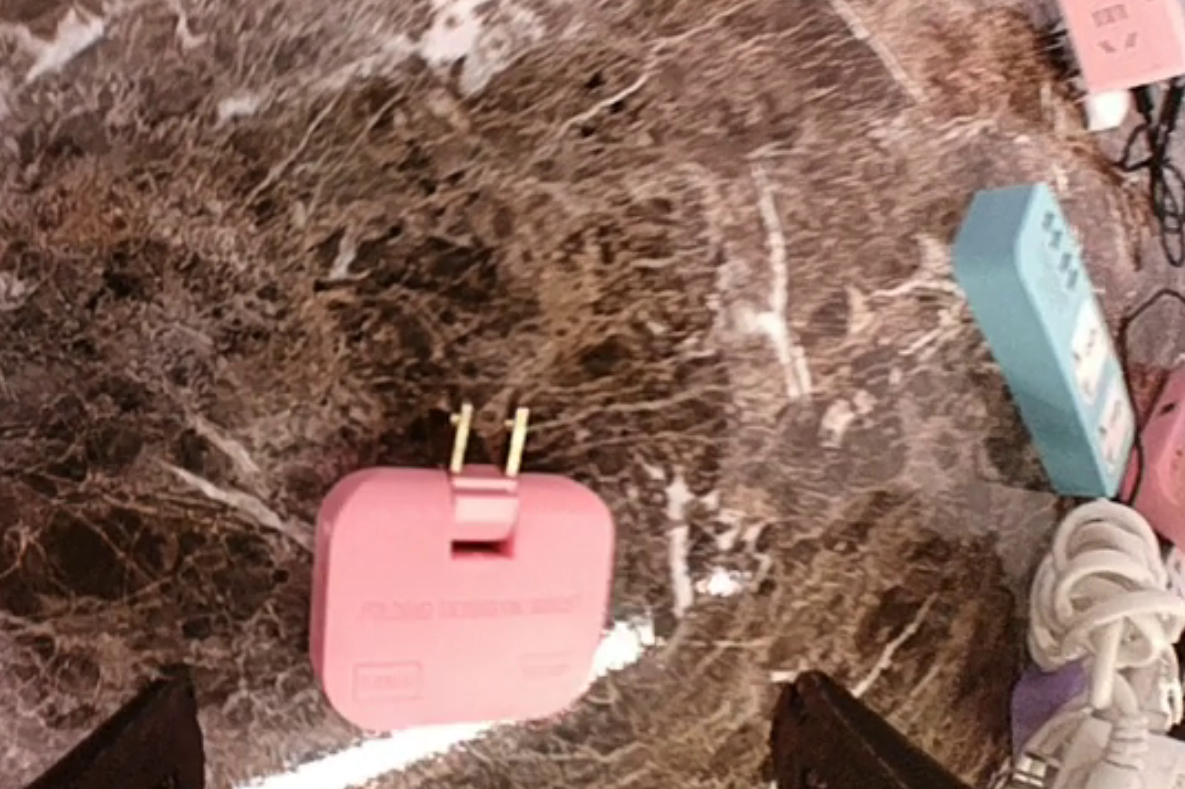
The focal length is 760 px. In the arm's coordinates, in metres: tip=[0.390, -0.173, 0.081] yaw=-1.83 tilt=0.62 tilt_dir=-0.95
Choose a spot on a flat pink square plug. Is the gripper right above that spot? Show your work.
Flat pink square plug: at (460, 600)
Going straight down, the gripper lands at: (379, 610)
Offset right in the image ≈ 0.018 m
Offset up in the image ≈ 0.000 m
Image right, in the arm's axes = (cos(yaw), sin(yaw)) = (cos(-1.83), sin(-1.83)) = (-0.256, -0.967)
Image up, in the arm's axes = (-sin(yaw), cos(yaw)) = (0.967, -0.256)
Move = offset right · image right + offset up · image up = 0.018 · (-0.256, -0.967) + 0.000 · (0.967, -0.256) = (-0.005, -0.017) m
Goal = tip + move = (0.390, -0.173) + (-0.005, -0.017) = (0.385, -0.190) m
Distance to move = √((-0.005)² + (-0.017)²) = 0.018 m
Lined up (within 0.02 m)? 0.018 < 0.02, so yes
